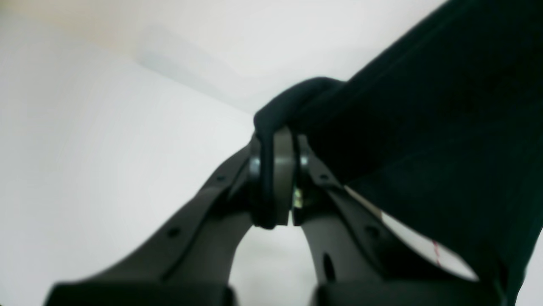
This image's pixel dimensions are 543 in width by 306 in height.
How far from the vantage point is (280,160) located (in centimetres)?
9.1
